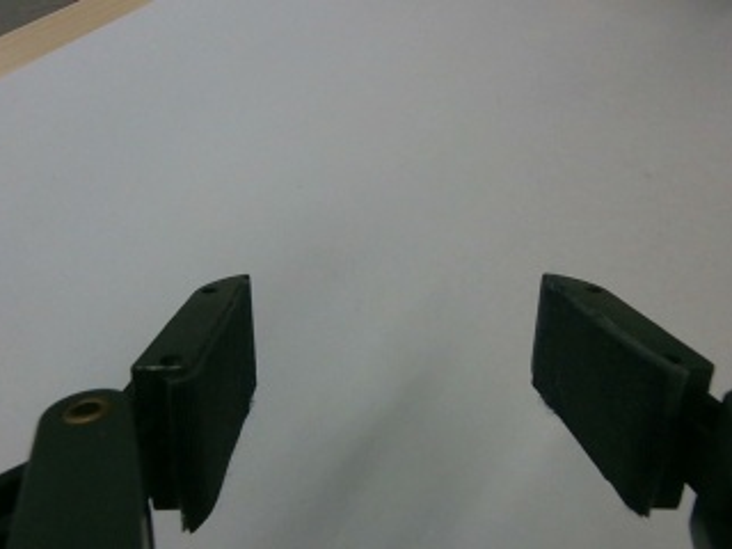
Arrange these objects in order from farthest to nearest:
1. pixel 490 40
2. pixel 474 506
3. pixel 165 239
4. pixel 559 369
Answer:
pixel 490 40, pixel 165 239, pixel 474 506, pixel 559 369

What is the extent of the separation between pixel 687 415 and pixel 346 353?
0.379ft

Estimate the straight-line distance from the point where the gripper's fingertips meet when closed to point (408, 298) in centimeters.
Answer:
7.2

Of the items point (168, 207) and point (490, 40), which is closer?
point (168, 207)

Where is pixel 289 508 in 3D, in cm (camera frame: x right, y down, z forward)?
(-2.2, 6.8, 14.4)

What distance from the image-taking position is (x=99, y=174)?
9.02 inches

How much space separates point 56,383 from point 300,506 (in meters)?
0.10

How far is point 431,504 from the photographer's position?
144 mm

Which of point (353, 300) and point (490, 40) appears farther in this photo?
point (490, 40)

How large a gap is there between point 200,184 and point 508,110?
0.15 m

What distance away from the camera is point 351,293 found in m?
0.19

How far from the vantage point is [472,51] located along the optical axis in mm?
279

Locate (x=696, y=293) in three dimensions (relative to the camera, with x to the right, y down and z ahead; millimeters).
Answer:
(121, 7, 183)

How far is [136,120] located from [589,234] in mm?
224

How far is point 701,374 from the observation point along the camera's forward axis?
0.07m

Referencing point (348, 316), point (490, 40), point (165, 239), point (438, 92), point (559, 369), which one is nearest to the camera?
point (559, 369)

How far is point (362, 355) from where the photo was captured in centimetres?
17.2

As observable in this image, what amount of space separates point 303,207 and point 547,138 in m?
0.12

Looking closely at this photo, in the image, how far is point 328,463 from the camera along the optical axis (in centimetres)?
15.1

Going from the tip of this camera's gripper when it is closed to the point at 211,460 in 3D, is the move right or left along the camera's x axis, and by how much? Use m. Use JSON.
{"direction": "left", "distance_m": 0.030}

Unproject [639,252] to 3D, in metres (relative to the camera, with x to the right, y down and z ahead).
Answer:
(0.106, -0.008, 0.194)

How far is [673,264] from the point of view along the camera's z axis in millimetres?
191

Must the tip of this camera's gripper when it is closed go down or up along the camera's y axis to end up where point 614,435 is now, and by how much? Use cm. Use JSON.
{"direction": "down", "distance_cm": 1.8}

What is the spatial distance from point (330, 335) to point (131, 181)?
125mm

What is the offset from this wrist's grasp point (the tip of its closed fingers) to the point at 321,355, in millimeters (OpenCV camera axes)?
(-23, 21, 59)

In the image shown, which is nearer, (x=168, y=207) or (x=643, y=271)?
(x=643, y=271)

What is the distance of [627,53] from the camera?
0.27 meters
